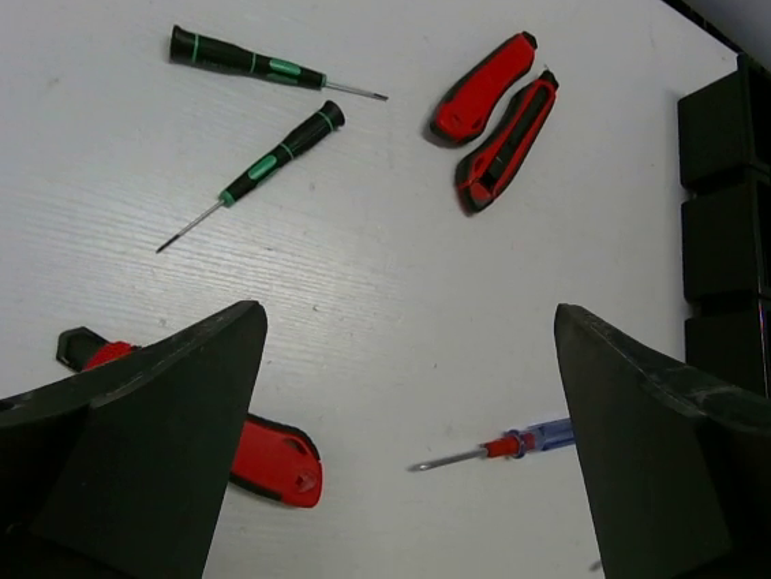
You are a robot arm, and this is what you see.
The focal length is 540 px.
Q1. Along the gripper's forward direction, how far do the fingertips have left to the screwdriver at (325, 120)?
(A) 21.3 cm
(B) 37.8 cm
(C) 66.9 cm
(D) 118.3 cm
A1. A

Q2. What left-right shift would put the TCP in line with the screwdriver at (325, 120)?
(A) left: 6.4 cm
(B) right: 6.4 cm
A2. A

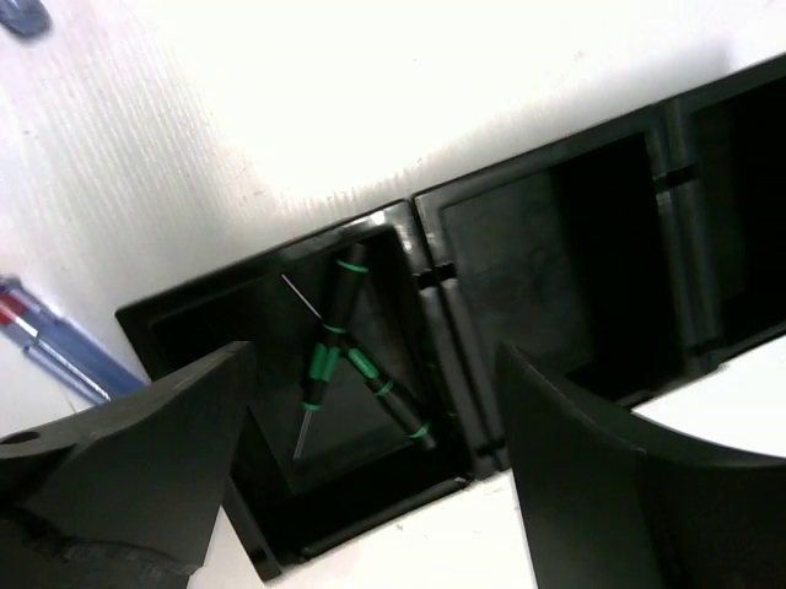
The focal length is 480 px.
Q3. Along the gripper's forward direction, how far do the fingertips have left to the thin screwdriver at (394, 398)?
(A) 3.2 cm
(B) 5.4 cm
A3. B

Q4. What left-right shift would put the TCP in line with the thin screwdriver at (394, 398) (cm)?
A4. Right: 0.7 cm

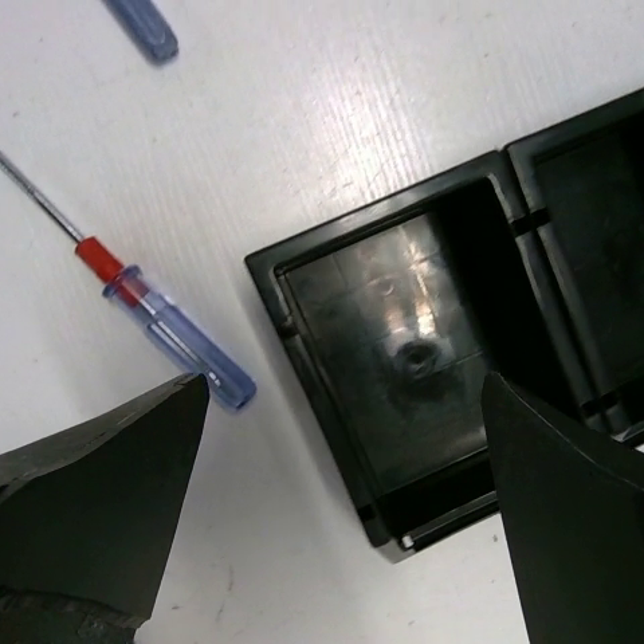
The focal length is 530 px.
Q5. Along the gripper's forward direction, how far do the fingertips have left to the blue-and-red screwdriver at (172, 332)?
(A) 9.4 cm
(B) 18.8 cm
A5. A

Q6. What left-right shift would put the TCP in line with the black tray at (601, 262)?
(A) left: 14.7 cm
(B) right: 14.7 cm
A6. B

